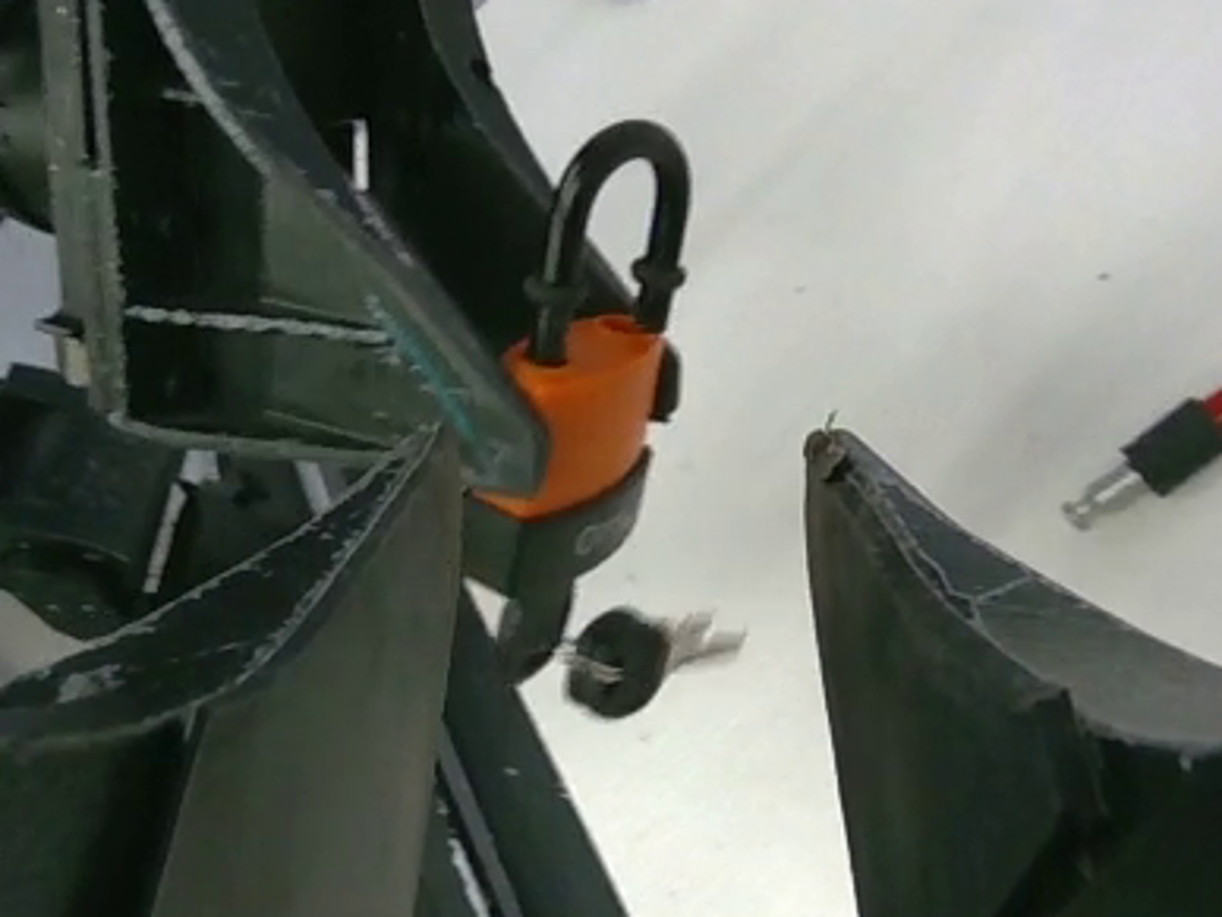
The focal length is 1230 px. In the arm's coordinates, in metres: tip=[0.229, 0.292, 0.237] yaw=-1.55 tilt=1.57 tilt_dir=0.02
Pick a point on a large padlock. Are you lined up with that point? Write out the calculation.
Large padlock: pixel (596, 373)
Spot straight below the gripper: (1161, 867)
Error right in the picture ≈ -0.031 m
Error up in the picture ≈ 0.045 m
Picture right, in the arm's axes = (cos(yaw), sin(yaw)) = (cos(-1.55), sin(-1.55)) = (0.021, -1.000)
Picture up, in the arm's axes = (-sin(yaw), cos(yaw)) = (1.000, 0.021)
Move = error right * picture right + error up * picture up = -0.031 * (0.021, -1.000) + 0.045 * (1.000, 0.021) = (0.044, 0.032) m
New position = tip + move = (0.229, 0.292) + (0.044, 0.032) = (0.273, 0.324) m
Distance to move = sqrt(0.044^2 + 0.032^2) = 0.054 m
Lined up (within 0.02 m)? 0.054 >= 0.02, so no
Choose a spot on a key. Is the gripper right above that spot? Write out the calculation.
Key: pixel (625, 653)
Spot straight below the gripper: (1161, 867)
Error right in the picture ≈ -0.064 m
Error up in the picture ≈ 0.021 m
Picture right, in the arm's axes = (cos(yaw), sin(yaw)) = (cos(-1.55), sin(-1.55)) = (0.021, -1.000)
Picture up, in the arm's axes = (-sin(yaw), cos(yaw)) = (1.000, 0.021)
Move = error right * picture right + error up * picture up = -0.064 * (0.021, -1.000) + 0.021 * (1.000, 0.021) = (0.020, 0.064) m
New position = tip + move = (0.229, 0.292) + (0.020, 0.064) = (0.249, 0.356) m
Distance to move = sqrt(0.020^2 + 0.064^2) = 0.067 m
Lined up (within 0.02 m)? 0.067 >= 0.02, so no
